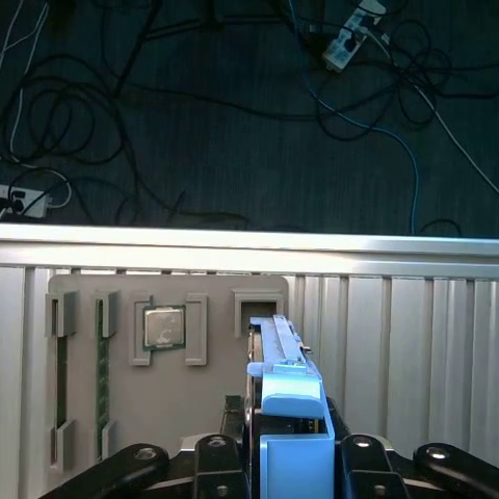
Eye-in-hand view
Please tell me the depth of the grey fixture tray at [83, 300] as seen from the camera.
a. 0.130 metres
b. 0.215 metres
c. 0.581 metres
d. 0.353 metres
d.
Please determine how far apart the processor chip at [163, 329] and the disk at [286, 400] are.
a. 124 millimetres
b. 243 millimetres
b.
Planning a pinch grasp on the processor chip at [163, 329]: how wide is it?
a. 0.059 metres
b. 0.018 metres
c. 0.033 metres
c.
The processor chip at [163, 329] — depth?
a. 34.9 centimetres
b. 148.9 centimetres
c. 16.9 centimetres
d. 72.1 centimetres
a.
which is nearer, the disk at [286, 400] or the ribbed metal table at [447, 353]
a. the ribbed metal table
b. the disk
b.
